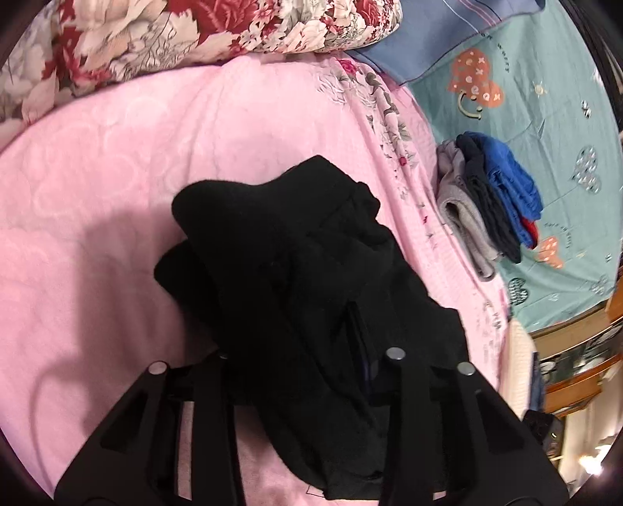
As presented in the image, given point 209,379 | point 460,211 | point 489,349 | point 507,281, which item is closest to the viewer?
point 209,379

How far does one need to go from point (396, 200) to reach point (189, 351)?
0.26 metres

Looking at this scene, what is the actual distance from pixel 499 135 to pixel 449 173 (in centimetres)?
27.7

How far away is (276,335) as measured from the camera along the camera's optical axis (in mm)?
88

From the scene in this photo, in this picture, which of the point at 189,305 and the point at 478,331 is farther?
the point at 478,331

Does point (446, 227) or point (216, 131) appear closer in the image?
point (216, 131)

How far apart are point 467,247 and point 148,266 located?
0.48 meters

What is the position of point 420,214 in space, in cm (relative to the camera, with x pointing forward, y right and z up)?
(31.5, 15.5, 4.8)

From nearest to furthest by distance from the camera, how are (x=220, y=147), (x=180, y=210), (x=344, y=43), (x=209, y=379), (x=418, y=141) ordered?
(x=209, y=379)
(x=180, y=210)
(x=220, y=147)
(x=344, y=43)
(x=418, y=141)

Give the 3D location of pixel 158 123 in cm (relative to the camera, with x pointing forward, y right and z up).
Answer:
(11.2, -9.5, 7.8)

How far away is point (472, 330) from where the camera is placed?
372mm

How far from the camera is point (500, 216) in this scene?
321 mm

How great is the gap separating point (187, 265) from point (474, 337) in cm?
49.4

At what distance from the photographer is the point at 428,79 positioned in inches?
17.21

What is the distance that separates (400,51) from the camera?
357mm

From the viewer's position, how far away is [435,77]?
1.388ft

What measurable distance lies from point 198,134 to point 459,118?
0.60m

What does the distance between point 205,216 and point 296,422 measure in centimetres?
9.0

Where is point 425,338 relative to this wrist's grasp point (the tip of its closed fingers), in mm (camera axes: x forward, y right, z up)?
(49, 98, -43)

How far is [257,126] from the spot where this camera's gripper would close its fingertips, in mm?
142

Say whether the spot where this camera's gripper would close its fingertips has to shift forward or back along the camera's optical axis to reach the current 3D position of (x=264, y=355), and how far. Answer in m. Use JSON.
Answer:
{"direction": "back", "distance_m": 0.048}

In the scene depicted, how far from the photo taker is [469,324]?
0.36 metres

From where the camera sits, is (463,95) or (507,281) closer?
(463,95)

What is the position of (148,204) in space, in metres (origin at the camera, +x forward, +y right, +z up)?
(0.099, -0.082, 0.022)

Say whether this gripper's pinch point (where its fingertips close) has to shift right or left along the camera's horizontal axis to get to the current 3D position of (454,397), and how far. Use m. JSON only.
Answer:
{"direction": "right", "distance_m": 0.048}

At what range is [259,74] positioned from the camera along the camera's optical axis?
18.9 cm

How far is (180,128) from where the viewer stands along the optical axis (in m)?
0.12
